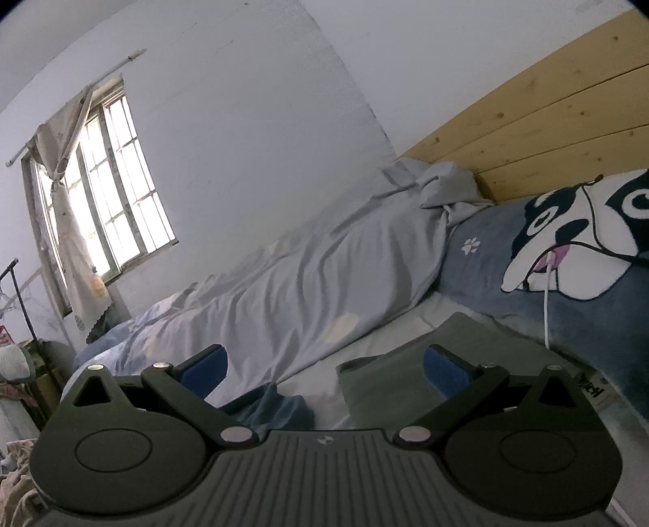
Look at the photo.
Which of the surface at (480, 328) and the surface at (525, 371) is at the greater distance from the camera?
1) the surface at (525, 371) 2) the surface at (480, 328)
2) the surface at (480, 328)
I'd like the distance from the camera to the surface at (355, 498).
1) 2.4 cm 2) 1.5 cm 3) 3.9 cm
3) 3.9 cm
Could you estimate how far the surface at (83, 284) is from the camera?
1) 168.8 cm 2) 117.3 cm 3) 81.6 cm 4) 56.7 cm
2) 117.3 cm
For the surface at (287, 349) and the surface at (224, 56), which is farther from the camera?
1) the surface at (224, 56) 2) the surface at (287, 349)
1) the surface at (224, 56)
